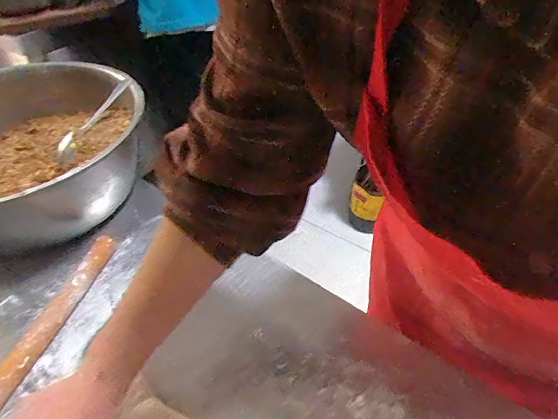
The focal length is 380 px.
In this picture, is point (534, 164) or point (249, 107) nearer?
point (534, 164)

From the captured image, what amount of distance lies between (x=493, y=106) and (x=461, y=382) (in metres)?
0.351

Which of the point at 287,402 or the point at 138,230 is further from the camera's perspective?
the point at 138,230

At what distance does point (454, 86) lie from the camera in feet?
0.526

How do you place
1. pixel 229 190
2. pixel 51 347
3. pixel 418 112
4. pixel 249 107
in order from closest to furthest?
pixel 418 112 < pixel 249 107 < pixel 229 190 < pixel 51 347

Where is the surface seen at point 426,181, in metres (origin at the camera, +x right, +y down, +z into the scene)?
(0.072, -0.014, 0.186)

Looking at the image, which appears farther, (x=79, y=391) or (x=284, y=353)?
(x=284, y=353)

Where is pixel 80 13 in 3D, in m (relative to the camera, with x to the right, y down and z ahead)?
(-0.568, -0.560, 1.091)

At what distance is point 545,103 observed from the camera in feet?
0.480

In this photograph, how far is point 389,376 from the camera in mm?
402

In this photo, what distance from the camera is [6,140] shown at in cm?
56.0

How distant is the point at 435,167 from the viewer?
181 mm

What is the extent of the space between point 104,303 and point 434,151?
1.416 ft

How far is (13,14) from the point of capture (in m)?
1.024

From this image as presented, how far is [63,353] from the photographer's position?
41.7cm

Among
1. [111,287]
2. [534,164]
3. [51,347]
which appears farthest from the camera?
[111,287]

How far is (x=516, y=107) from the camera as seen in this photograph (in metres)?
0.153

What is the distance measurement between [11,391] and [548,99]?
487mm

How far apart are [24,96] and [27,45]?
0.463 meters

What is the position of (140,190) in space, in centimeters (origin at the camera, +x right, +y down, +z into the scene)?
(-22.5, -3.0, 62.0)

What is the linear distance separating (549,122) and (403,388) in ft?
1.086

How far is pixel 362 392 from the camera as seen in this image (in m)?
0.390

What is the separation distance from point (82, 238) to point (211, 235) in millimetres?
324
